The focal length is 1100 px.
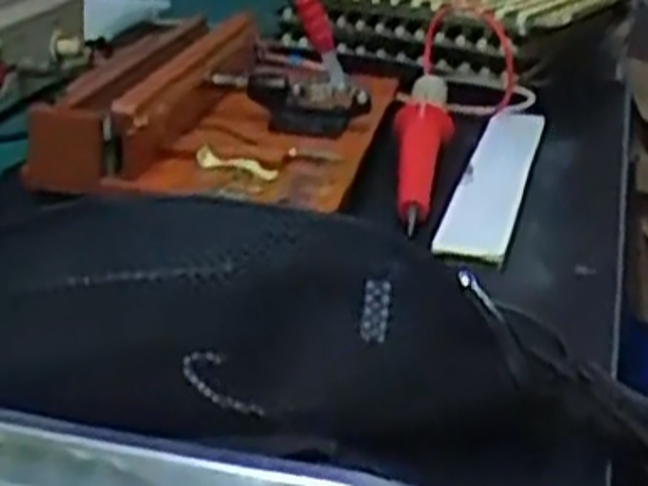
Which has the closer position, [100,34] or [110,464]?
[110,464]

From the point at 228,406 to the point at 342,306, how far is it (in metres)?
0.063

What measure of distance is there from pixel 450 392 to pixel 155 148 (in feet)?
0.987

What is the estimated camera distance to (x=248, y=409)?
17.92 inches

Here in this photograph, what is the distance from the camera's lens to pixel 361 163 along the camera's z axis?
732mm

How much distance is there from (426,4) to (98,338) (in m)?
0.544

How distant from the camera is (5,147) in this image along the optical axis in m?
0.789

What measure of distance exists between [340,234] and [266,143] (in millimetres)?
279

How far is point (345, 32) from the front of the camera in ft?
3.152

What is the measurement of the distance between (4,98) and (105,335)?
345 mm

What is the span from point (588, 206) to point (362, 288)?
357 millimetres

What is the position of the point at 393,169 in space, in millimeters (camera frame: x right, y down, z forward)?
(46, -50, 751)

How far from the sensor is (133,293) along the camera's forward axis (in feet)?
1.648

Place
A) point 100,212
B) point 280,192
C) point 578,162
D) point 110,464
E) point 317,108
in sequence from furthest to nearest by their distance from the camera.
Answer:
point 578,162 > point 317,108 > point 280,192 > point 100,212 > point 110,464

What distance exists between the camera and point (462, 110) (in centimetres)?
86.2

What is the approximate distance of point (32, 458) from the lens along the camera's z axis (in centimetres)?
42.3

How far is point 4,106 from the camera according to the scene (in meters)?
0.793

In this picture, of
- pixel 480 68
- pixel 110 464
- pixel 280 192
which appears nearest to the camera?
pixel 110 464

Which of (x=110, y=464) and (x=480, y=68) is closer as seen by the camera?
(x=110, y=464)

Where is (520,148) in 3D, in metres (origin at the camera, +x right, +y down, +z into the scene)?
(0.144, -0.069, 0.832)

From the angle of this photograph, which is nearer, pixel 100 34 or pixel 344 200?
pixel 344 200

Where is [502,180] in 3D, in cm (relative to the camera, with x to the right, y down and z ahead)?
(12.0, -4.2, 76.7)

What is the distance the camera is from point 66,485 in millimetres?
414
